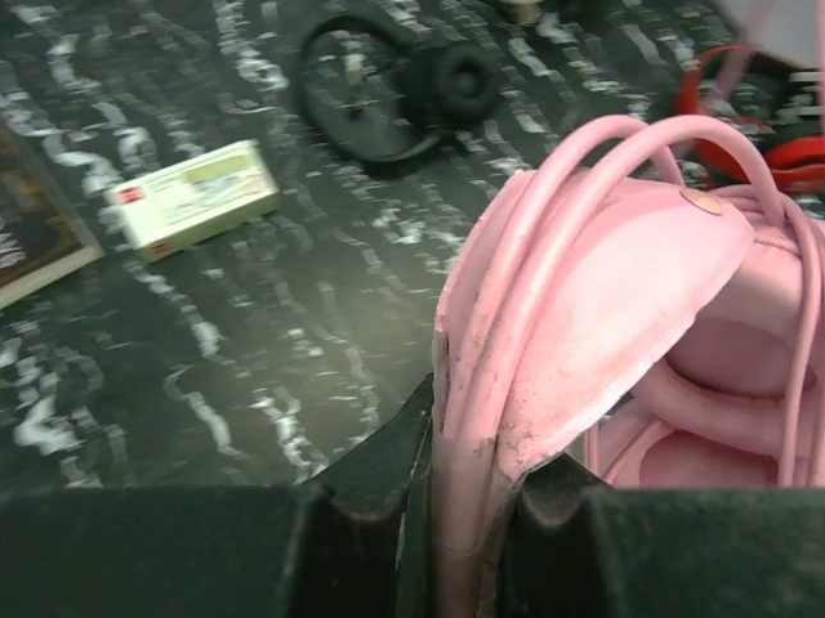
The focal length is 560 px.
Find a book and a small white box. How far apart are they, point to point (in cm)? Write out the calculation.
Book: at (14, 238), depth ≈ 41.1 cm
Small white box: at (196, 198), depth ≈ 43.4 cm
Offset across the image ≈ 13.0 cm
Depth offset = 43.4 - 41.1 = 2.3 cm
Total distance = √(offset across the image² + depth offset²) = √(13.0² + 2.3²) = 13.2 cm
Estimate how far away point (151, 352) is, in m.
0.428
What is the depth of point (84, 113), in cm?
46.2
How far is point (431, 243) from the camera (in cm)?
51.3
